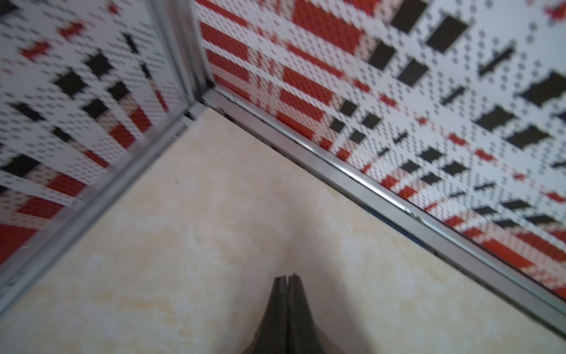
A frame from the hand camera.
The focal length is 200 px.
Question: Need depth of the spot at pixel (301, 235) from the camera.
Answer: About 0.240 meters

Question: Of the spot at pixel (395, 213) and the spot at pixel (284, 14), which is a longer way from the camera?
Answer: The spot at pixel (395, 213)

Question: Measure the straight-line distance from the spot at pixel (204, 303) to the spot at pixel (395, 213).
Answer: About 0.272 meters

Question: Find the distance between the spot at pixel (284, 77) and the spot at pixel (284, 14).
Answer: About 0.067 meters

Question: Which is closer to where the photo was taken from, the spot at pixel (392, 152) or the spot at pixel (409, 16)?
Answer: The spot at pixel (409, 16)

Question: which one is more distant the spot at pixel (204, 303) or the spot at pixel (284, 77)
Answer: The spot at pixel (284, 77)

Question: What's the 3D distance the spot at pixel (409, 16) to the spot at pixel (301, 235)?
Answer: About 0.215 meters

